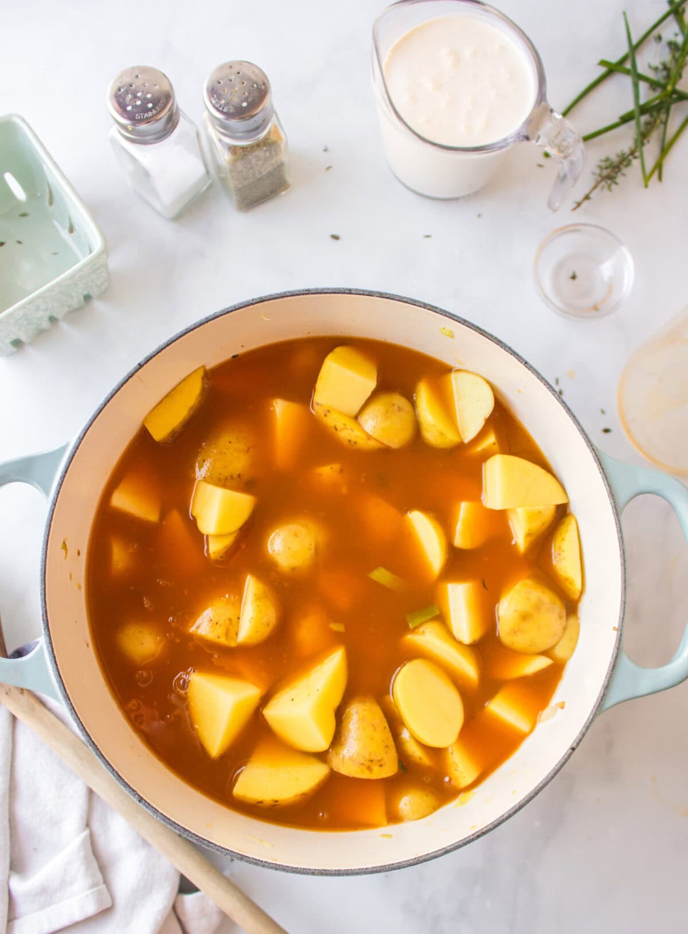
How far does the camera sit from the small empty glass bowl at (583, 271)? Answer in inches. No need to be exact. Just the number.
25
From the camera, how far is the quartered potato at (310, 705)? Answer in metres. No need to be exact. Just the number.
0.56
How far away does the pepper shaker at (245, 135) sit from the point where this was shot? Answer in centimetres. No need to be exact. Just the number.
57
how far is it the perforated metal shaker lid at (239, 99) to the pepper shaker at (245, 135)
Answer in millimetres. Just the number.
19
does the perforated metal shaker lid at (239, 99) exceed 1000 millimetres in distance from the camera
no
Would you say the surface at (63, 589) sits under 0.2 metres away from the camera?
no
